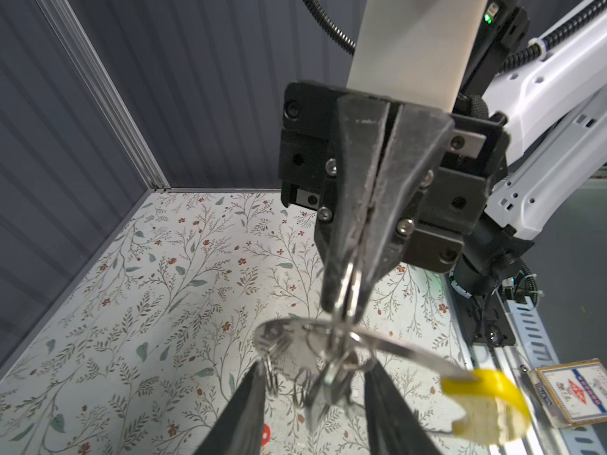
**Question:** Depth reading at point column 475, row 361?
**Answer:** 14.2 inches

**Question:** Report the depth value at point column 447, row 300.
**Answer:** 16.7 inches

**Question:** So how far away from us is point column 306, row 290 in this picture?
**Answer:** 18.4 inches

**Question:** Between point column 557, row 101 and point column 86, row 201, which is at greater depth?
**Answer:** point column 86, row 201

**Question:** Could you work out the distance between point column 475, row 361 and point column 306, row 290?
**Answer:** 10.9 inches

